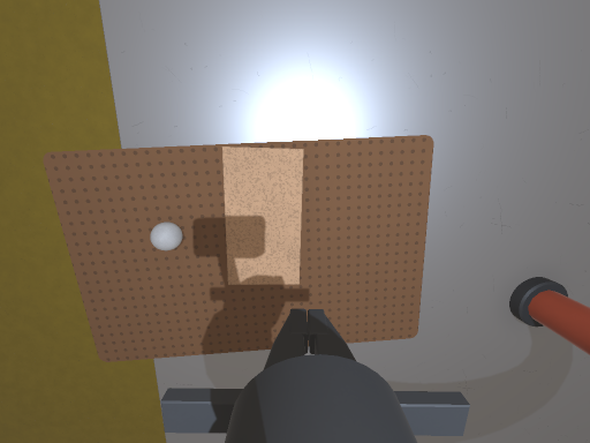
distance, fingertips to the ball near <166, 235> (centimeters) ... 27
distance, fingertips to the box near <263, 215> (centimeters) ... 19
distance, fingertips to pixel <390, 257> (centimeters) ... 31
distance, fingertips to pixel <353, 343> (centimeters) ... 36
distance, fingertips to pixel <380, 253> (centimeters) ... 30
